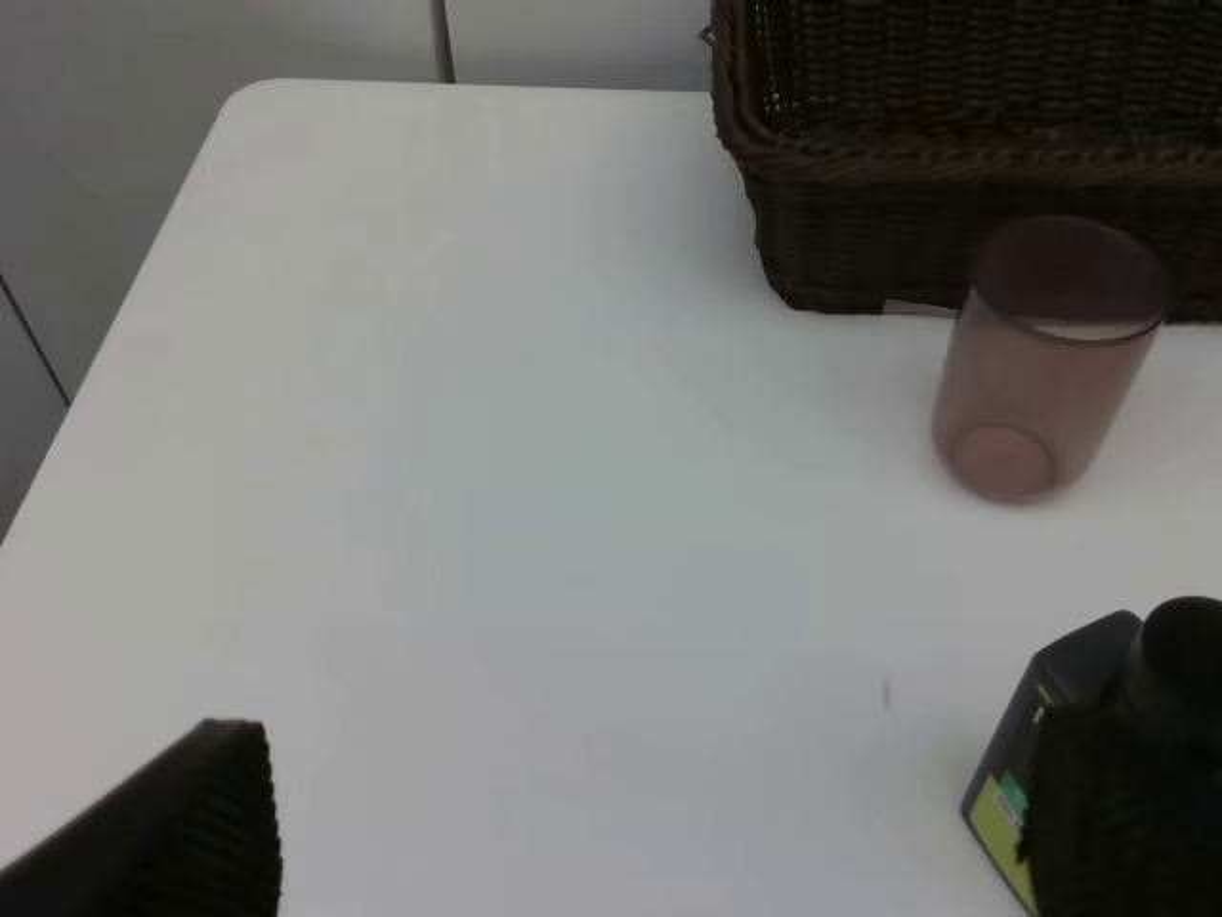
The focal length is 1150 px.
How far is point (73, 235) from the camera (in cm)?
82.0
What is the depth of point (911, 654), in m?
0.415
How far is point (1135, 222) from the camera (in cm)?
46.8
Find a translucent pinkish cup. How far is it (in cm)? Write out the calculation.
Pixel: (1066, 306)
Edge pixels: (1000, 500), (1092, 223)
Apparent size = sqrt((1092 - 1000)^2 + (500 - 223)^2) = 292 px
Real size ≈ 10.8 cm
Depth = focal length * real size / apparent size = 1150 * 10.8 / 292 = 42.5 cm
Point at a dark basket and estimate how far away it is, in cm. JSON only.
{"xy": [892, 128], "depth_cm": 60.9}
